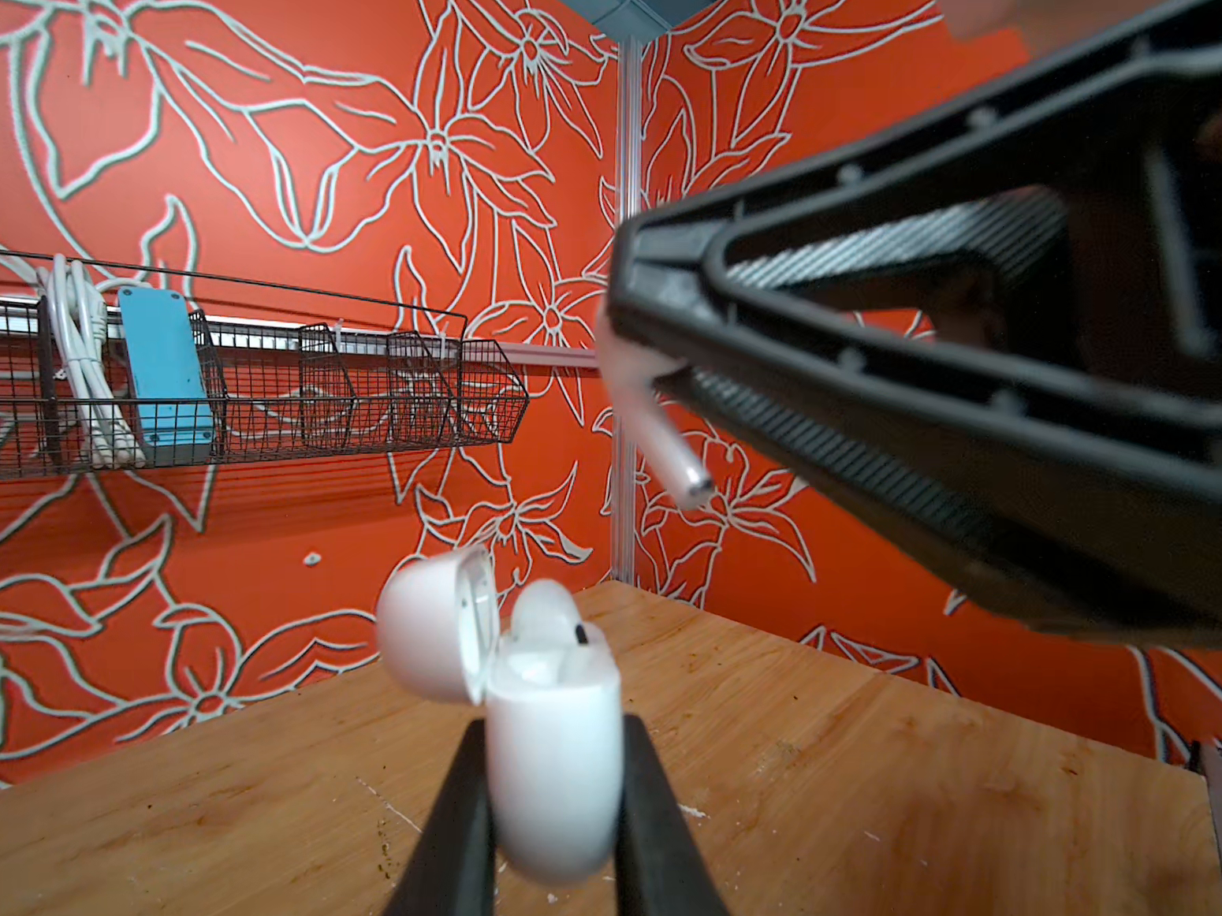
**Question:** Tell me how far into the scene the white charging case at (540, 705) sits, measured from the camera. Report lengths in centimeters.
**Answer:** 7.3 centimeters.

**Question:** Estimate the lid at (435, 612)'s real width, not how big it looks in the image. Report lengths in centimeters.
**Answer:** 2.0 centimeters.

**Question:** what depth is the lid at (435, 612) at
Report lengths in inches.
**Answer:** 3.3 inches.

